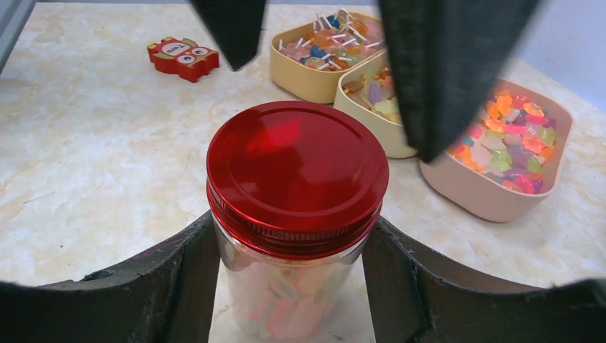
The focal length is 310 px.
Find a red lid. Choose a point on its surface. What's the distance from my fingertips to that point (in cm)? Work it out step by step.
Where the fingertips would meet: pixel (294, 216), depth ≈ 14.9 cm
Red lid: pixel (297, 169), depth ≈ 10.0 cm
Forward = object depth − fingertip depth = 10.0 − 14.9 = -4.9 cm
Right of the fingertips ≈ 0.2 cm
Down from the fingertips ≈ -2.2 cm
Distance = √(forward² + right² + down²) = √((-4.9)² + 0.2² + (-2.2)²) = 5.4 cm
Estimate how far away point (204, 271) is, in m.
0.11
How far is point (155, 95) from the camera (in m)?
0.32
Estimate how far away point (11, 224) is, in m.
0.20
